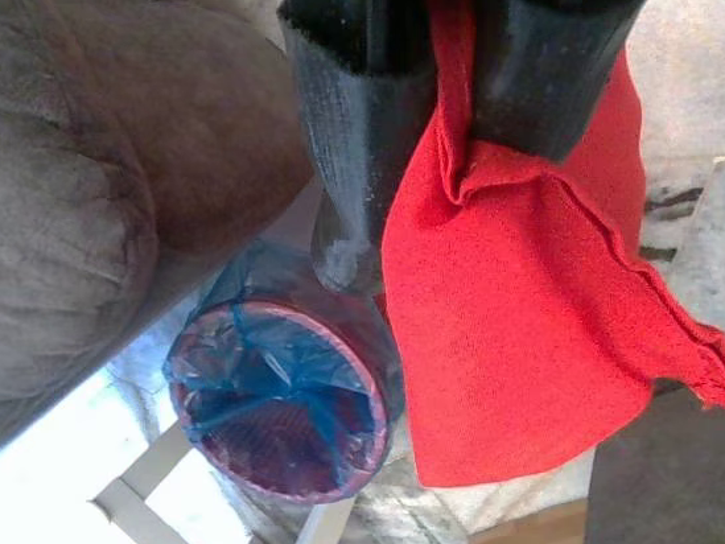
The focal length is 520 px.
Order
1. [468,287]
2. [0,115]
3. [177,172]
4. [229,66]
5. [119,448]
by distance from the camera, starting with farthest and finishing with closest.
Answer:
[119,448] → [229,66] → [177,172] → [0,115] → [468,287]

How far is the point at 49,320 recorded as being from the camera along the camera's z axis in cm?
25.0

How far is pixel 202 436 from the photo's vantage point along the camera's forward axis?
64.9 cm

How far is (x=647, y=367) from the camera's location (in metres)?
0.069

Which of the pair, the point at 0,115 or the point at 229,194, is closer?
the point at 0,115

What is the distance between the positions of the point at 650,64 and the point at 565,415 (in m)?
0.650

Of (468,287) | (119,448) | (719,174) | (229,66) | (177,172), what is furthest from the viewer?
(119,448)

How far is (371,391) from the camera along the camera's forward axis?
1.783 feet

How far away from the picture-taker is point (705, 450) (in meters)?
0.497

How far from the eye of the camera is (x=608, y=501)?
52.9 centimetres

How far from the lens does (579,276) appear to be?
6.3cm

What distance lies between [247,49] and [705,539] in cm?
62.5

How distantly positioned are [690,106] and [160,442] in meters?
0.818

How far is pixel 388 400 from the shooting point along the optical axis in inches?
21.81

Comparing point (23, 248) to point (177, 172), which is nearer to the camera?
point (23, 248)

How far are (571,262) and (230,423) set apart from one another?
0.667m

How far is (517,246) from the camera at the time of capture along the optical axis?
60 millimetres

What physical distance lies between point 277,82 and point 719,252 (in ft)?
1.868

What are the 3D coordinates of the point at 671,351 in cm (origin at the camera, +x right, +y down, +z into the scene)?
(4.0, 1.0, 6.5)

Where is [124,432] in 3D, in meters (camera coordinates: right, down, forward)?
(-0.507, 0.342, 1.099)

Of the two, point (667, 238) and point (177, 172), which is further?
point (667, 238)

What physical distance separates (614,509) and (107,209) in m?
0.538

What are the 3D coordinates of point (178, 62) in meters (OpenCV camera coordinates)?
(-0.146, -0.167, 0.417)
